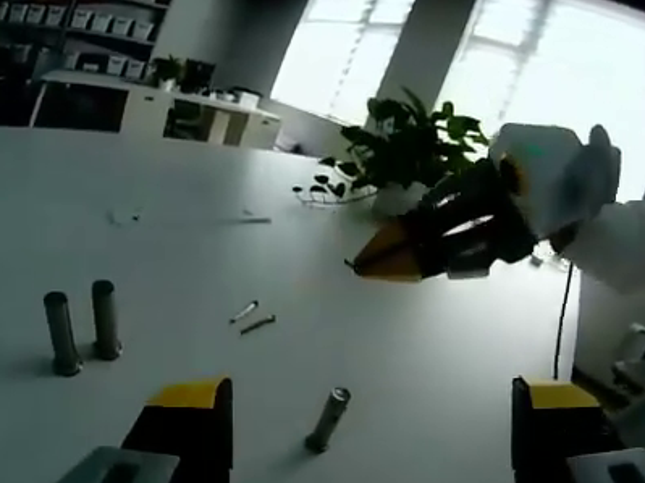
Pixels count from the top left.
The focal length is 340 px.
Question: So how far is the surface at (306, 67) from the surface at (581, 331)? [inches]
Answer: 148.5 in.

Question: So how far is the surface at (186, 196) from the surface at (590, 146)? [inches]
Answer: 24.0 in.

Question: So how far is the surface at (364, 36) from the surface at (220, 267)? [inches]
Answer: 133.5 in.

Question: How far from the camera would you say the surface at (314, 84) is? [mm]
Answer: 3519 mm.

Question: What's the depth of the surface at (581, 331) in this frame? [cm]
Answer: 177.4 cm.

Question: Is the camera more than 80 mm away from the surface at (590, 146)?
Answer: Yes.

